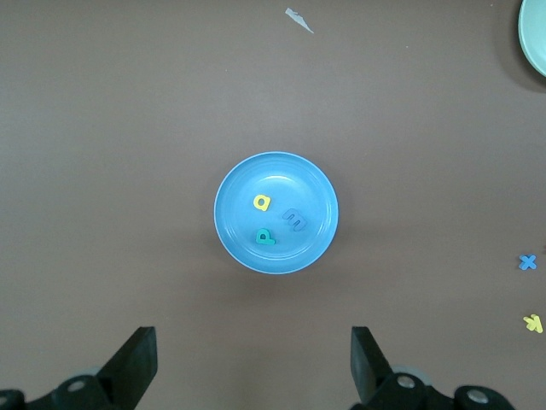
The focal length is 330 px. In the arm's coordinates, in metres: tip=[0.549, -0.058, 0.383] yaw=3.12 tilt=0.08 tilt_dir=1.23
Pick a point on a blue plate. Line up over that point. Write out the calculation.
Blue plate: at (275, 204)
Going straight down, the gripper lands at: (275, 207)
Error right in the picture: about 0.001 m
Error up in the picture: about 0.004 m
Picture right, in the arm's axes = (cos(yaw), sin(yaw)) = (cos(3.12), sin(3.12)) = (-1.000, 0.022)
Picture up, in the arm's axes = (-sin(yaw), cos(yaw)) = (-0.022, -1.000)
Move = error right * picture right + error up * picture up = 0.001 * (-1.000, 0.022) + 0.004 * (-0.022, -1.000) = (-0.001, -0.004) m
Target = tip + move = (0.549, -0.058) + (-0.001, -0.004) = (0.548, -0.062) m
Distance to move = sqrt((-0.001)^2 + (-0.004)^2) = 0.004 m
Lined up already (within 0.02 m)? 0.004 < 0.02, so yes
